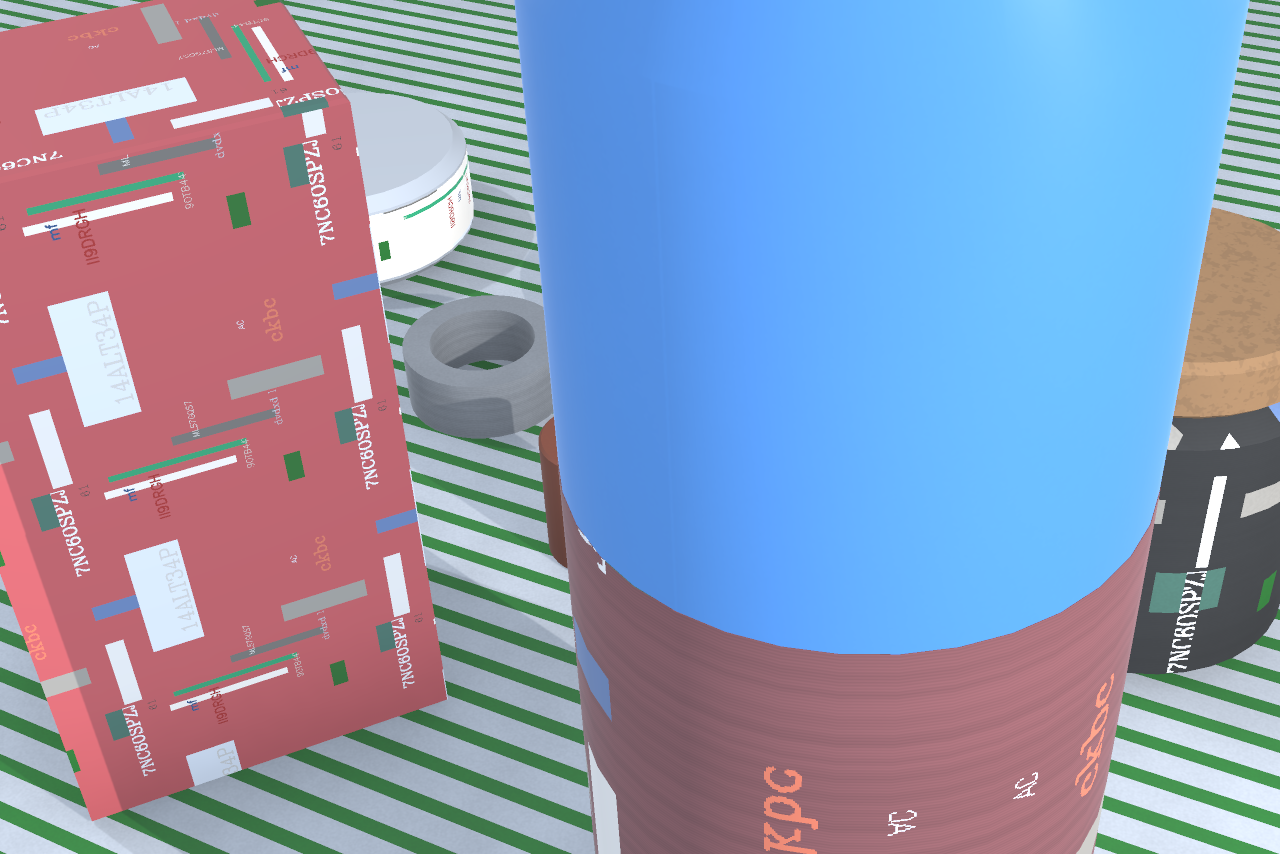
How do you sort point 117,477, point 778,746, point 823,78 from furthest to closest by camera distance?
1. point 117,477
2. point 778,746
3. point 823,78

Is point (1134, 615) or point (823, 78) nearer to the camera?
point (823, 78)

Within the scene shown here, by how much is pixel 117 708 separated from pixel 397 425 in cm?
9.2

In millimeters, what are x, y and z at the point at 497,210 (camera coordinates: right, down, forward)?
(-51, -78, 617)

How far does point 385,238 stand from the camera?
56.6 cm

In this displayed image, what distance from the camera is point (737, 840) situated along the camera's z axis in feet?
0.822

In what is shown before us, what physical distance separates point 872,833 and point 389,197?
363 millimetres

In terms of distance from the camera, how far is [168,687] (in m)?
0.389

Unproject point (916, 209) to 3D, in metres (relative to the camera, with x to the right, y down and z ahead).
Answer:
(0.029, -0.023, 0.180)

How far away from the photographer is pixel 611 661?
0.249 metres

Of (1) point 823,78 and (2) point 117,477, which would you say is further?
(2) point 117,477

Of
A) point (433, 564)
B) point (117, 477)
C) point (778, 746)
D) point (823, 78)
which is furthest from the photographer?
point (433, 564)

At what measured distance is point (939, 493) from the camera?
205 millimetres

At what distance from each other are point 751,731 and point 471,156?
0.446 metres

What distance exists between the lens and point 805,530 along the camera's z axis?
0.210m

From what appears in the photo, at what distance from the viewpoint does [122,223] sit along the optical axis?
1.057 feet

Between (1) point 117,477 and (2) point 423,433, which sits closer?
(1) point 117,477

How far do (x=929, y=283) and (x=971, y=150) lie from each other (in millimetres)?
16

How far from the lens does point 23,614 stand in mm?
362

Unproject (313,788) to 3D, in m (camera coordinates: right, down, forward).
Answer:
(-0.078, 0.086, 0.408)

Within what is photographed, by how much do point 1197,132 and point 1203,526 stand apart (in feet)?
0.702

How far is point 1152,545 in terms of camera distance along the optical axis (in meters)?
0.392

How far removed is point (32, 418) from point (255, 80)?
0.079m
